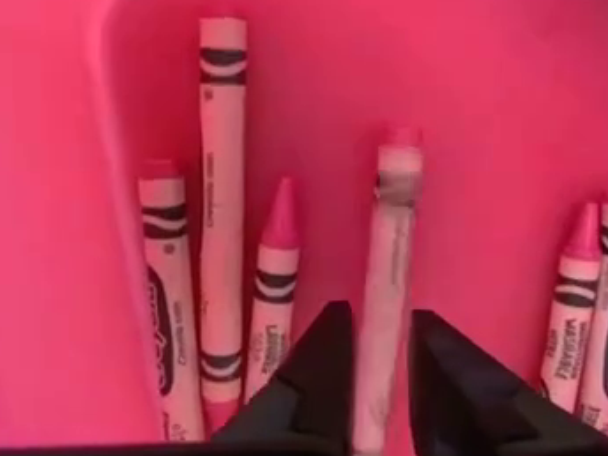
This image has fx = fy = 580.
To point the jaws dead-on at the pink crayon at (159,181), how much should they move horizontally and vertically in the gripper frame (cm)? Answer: Go 4.3 cm to the left and 2.6 cm up.
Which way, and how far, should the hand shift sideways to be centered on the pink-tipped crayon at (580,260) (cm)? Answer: From here, 4.4 cm to the right.
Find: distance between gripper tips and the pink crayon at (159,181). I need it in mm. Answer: About 53 mm from the pink crayon at (159,181).
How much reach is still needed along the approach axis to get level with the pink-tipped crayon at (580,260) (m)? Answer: Around 0.018 m forward.
